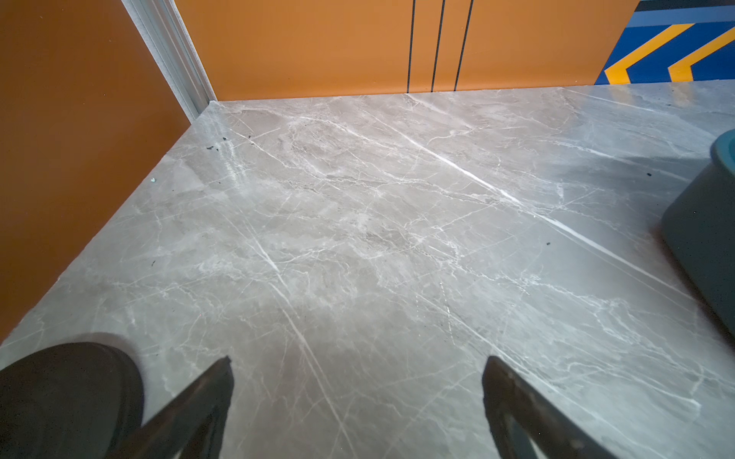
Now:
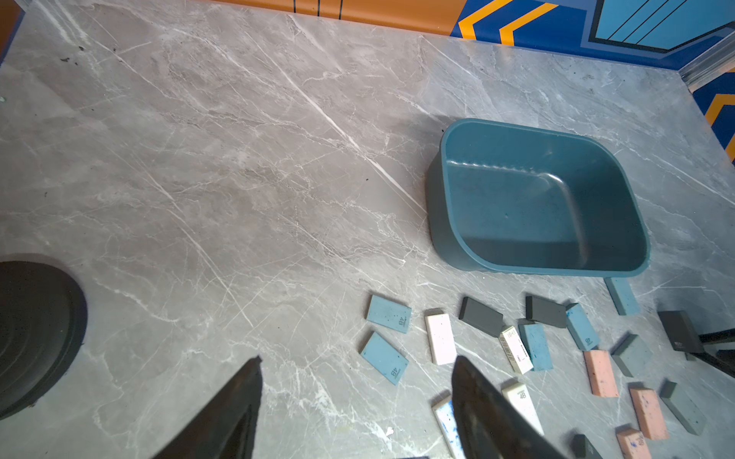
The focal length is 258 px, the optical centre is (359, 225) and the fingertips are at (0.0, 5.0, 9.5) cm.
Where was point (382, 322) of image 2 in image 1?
out of view
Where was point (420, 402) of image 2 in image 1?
out of view
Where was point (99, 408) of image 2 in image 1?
out of view
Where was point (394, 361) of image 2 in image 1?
out of view
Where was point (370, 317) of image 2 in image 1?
out of view
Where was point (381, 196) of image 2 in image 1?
[584, 268]
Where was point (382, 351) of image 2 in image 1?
out of view
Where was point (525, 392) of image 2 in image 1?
out of view
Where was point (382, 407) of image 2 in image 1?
out of view
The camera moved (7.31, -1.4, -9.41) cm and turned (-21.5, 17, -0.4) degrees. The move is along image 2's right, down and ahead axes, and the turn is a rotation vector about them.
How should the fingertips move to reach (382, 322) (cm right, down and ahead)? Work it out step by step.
Match in image 1: out of view, so can't triangulate
Depth ~ 25.9 cm
Right of the camera ~ 2.3 cm
Down from the camera ~ 9.2 cm
From the fingertips = (right, down, depth) - fingertips = (2.3, 9.2, 25.9) - (0.0, 5.0, 9.5) = (2.3, 4.2, 16.4) cm
If I closed now, would that point be between the fingertips? no
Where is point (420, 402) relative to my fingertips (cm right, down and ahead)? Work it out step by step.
Match in image 1: out of view, so can't triangulate
Depth ~ 25.1 cm
Right of the camera ~ 6.0 cm
Down from the camera ~ 16.2 cm
From the fingertips = (right, down, depth) - fingertips = (6.0, 16.2, 25.1) - (0.0, 5.0, 9.5) = (6.0, 11.2, 15.6) cm
If I closed now, would that point be between the fingertips? no
